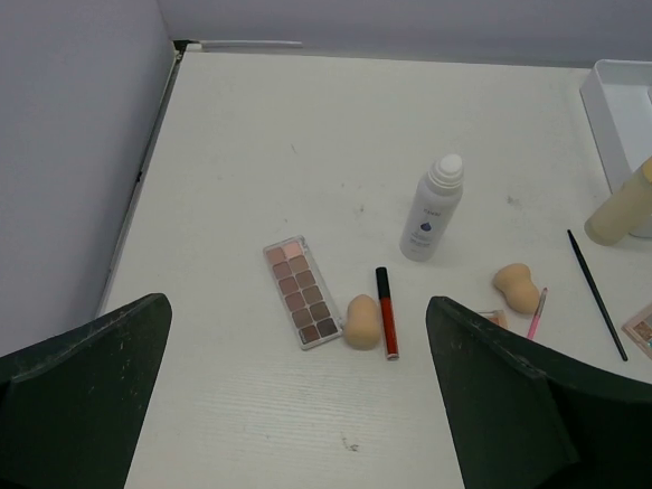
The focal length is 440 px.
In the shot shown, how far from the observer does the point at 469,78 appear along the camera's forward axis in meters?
0.660

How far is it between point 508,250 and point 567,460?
1.596ft

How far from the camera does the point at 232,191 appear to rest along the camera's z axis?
0.560 metres

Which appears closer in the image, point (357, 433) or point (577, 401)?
point (577, 401)

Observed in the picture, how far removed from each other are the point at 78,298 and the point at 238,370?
8.24 inches

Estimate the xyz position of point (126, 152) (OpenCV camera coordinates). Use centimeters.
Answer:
(-26.8, -12.3, 58.1)

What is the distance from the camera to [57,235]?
44.9 centimetres

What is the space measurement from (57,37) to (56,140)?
102mm

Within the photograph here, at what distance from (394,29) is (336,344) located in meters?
0.492

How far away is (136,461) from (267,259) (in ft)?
0.806

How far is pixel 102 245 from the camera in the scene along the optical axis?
20.79 inches

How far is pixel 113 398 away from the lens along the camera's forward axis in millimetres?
106

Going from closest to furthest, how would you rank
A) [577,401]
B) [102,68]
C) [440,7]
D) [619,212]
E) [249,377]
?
[577,401], [249,377], [619,212], [102,68], [440,7]

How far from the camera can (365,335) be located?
443mm

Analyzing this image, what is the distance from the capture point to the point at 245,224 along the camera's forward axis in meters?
0.537

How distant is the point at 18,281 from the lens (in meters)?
0.395

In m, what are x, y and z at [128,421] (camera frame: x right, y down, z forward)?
(-0.053, 0.048, 0.114)

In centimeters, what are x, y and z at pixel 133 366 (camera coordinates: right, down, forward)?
(-5.3, 3.4, 11.8)

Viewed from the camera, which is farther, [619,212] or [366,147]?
[366,147]

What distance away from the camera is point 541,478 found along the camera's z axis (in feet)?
0.248

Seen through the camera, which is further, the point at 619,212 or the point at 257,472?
the point at 619,212

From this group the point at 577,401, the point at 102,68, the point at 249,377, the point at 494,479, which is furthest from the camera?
the point at 102,68

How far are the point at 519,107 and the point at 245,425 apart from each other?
0.555 m
